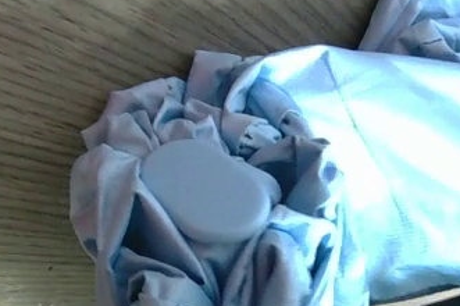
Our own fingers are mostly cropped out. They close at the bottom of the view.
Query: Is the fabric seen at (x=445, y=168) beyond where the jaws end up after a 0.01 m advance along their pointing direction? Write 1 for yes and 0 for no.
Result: 1
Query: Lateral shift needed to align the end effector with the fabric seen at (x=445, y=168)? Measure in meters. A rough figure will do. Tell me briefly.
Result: About 0.06 m to the right, I think.
